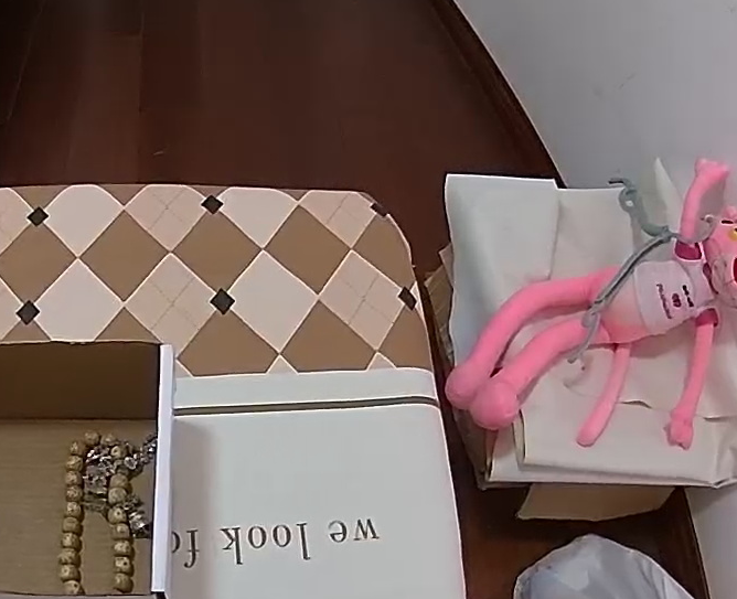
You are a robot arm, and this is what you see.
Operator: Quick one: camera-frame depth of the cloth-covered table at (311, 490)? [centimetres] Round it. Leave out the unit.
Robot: 35
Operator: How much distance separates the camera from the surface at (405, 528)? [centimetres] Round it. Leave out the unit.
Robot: 35
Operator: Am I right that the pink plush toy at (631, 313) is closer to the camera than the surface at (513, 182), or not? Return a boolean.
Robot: true
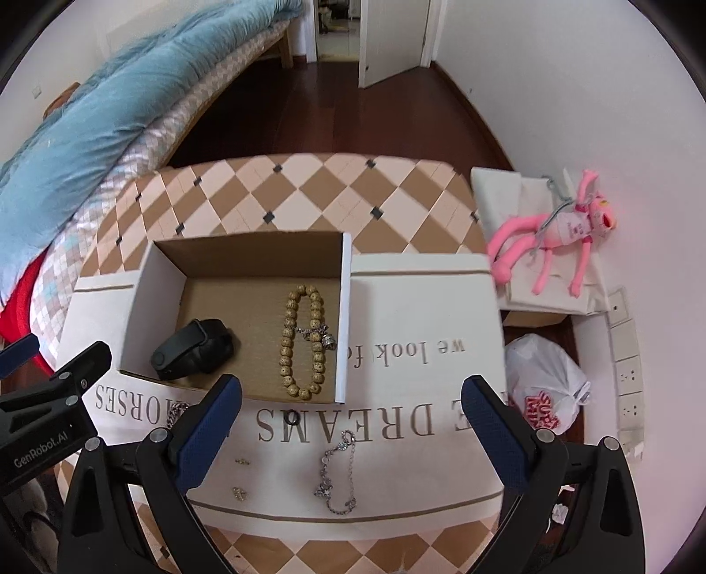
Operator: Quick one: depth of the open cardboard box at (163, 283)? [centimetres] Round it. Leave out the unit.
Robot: 21
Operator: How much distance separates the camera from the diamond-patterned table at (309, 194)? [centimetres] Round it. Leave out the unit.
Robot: 30
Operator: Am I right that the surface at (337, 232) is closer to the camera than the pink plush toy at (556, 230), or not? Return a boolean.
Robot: true
